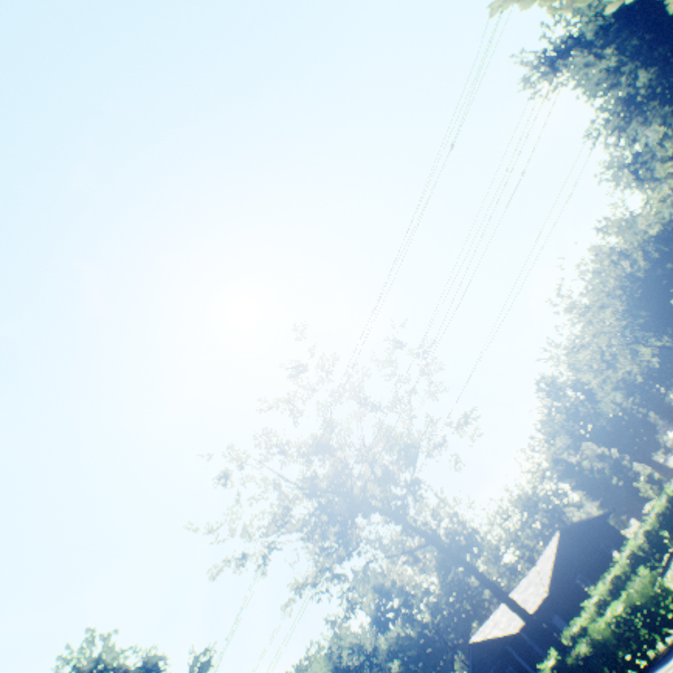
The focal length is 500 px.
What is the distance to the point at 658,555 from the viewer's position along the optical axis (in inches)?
1299

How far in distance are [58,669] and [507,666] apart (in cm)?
3776

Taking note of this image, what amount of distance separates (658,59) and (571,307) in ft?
110

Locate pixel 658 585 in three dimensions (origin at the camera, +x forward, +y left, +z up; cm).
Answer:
(1788, -1207, -927)

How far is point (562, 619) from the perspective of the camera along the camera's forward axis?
38.1 meters

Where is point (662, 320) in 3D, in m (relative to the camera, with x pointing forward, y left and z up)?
(48.97, -33.60, 1.67)

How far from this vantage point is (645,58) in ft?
129

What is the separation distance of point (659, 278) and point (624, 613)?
3841cm

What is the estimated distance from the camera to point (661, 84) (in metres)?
38.4

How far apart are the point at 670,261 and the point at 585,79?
19.8m

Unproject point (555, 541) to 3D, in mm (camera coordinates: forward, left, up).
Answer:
(40932, -18695, -17321)

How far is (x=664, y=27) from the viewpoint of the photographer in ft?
125

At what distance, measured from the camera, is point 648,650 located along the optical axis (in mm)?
19160

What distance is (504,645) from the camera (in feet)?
120

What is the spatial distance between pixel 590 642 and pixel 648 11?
4470cm

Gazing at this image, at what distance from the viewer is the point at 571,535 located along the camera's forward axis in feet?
138

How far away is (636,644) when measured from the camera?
1826 centimetres

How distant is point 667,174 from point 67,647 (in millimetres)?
75749
